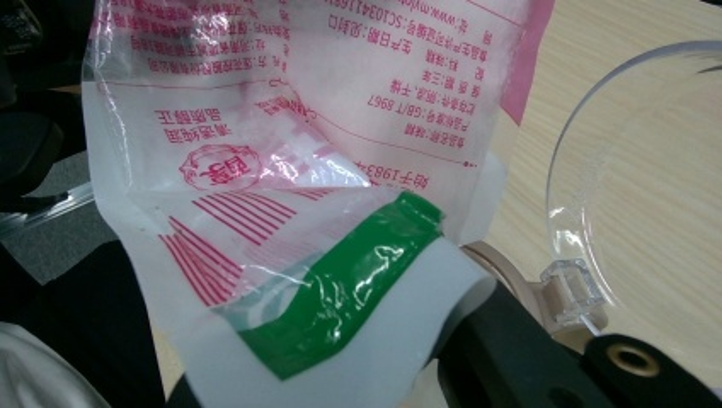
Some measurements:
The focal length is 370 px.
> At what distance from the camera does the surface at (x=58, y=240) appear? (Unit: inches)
Approximately 44.9 inches
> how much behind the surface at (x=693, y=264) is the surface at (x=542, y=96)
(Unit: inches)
Approximately 4.2 inches
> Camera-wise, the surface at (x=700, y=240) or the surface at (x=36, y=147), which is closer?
The surface at (x=700, y=240)
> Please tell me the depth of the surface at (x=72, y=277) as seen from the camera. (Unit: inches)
Approximately 14.8 inches
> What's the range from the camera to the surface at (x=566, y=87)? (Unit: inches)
Approximately 13.2 inches
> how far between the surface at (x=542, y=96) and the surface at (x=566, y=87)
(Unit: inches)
Approximately 1.0 inches
